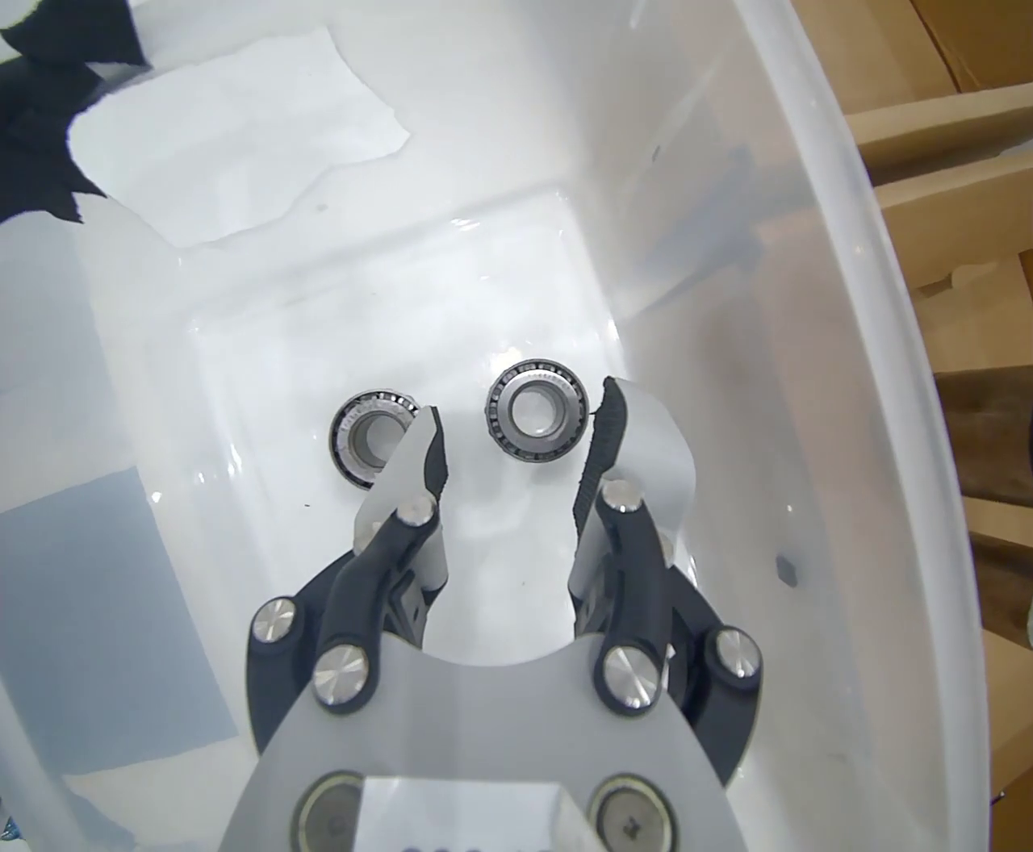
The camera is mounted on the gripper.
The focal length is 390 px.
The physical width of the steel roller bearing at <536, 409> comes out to 38 mm.
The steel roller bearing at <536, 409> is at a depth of 149 mm.
